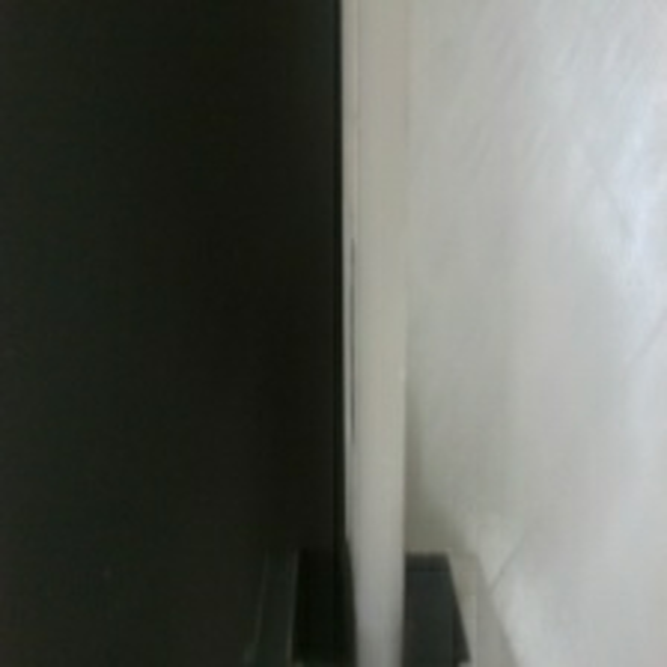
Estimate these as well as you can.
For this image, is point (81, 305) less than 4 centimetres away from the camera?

No.

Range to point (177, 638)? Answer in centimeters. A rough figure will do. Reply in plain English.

It's 11 centimetres away.

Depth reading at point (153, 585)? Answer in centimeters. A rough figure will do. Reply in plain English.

I'd estimate 11 centimetres.

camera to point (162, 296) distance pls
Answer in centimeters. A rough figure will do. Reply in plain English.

10 centimetres, roughly.

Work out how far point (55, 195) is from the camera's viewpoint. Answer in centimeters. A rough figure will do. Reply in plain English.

Close to 10 centimetres.

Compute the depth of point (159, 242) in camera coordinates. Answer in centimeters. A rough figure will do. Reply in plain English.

Close to 10 centimetres.

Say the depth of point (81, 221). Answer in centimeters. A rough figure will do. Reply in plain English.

It's 10 centimetres away.

